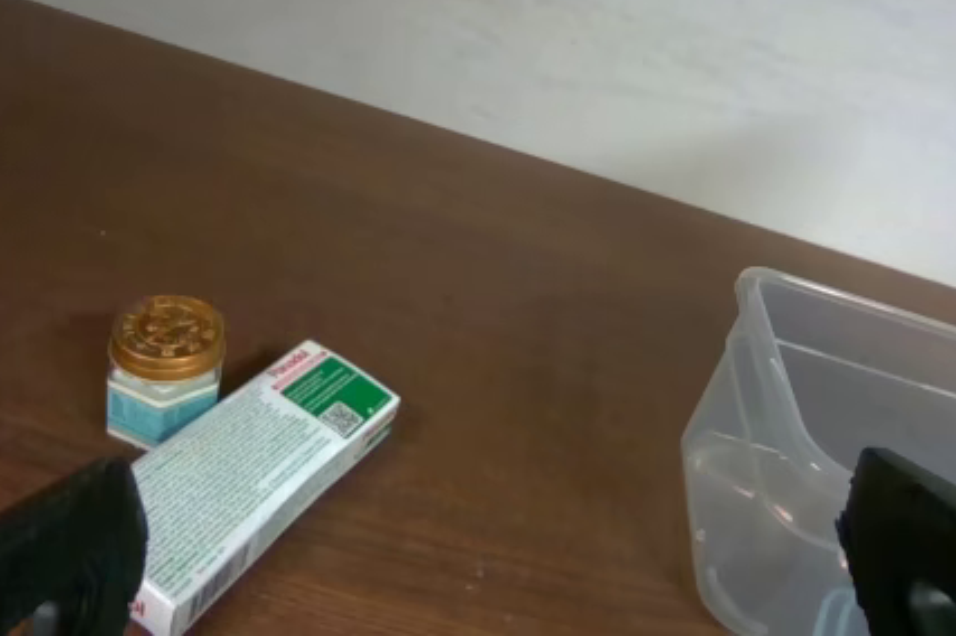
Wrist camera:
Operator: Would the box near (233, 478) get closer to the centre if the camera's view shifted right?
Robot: no
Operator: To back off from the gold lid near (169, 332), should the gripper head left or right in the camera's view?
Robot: right
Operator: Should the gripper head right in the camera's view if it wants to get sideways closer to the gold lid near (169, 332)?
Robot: no
